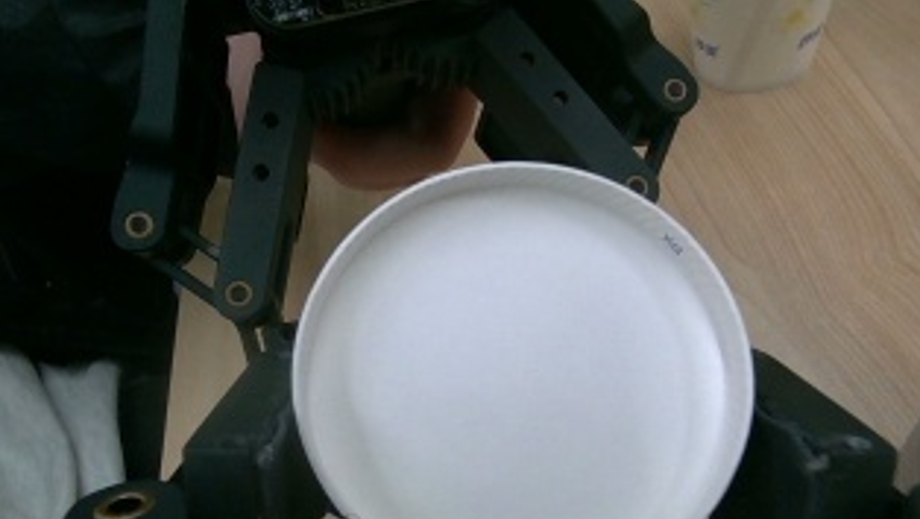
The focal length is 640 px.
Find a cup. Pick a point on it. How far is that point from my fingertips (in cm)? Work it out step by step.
Where the fingertips would meet: pixel (506, 385), depth ≈ 11.2 cm
Cup: pixel (520, 373), depth ≈ 7.8 cm
Forward = object depth - fingertip depth = 7.8 - 11.2 = -3.4 cm
Right of the fingertips ≈ -0.1 cm
Down from the fingertips ≈ -0.3 cm
Total distance = √(forward² + right² + down²) = √((-3.4)² + (-0.1)² + (-0.3)²) = 3.4 cm
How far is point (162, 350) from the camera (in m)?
0.381
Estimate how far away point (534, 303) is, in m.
0.081
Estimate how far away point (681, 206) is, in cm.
27.0
